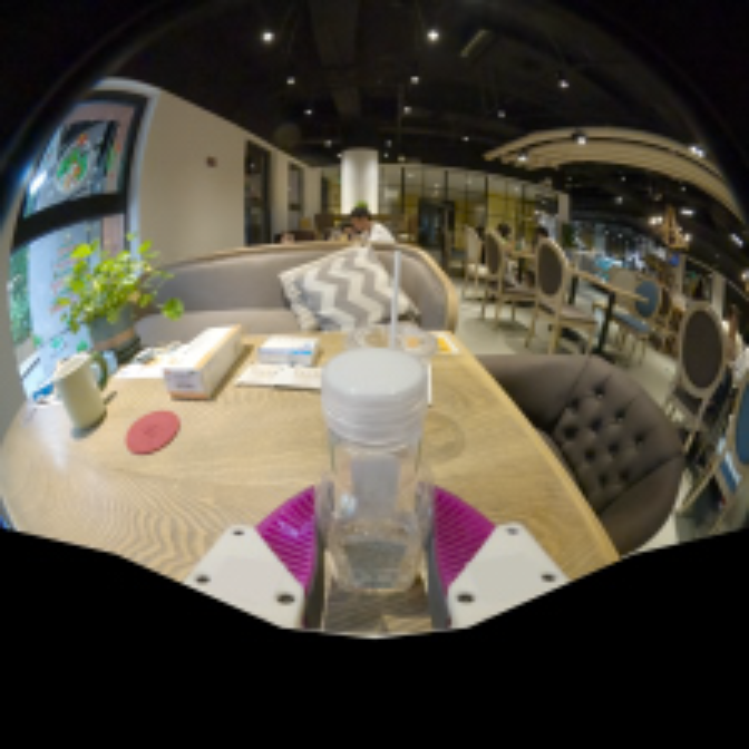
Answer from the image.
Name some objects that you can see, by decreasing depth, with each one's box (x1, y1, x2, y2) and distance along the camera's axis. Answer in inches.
- wooden dining chair: [461, 224, 488, 298], 128.1 in
- wooden dining chair: [482, 231, 535, 324], 99.4 in
- wooden dining chair: [525, 241, 599, 354], 71.4 in
- gray sofa: [137, 241, 458, 344], 54.0 in
- gray chevron pillow: [294, 247, 418, 331], 45.6 in
- white tissue box: [257, 338, 318, 368], 17.8 in
- white tissue box: [164, 324, 244, 401], 13.5 in
- red round coaster: [127, 411, 181, 455], 11.3 in

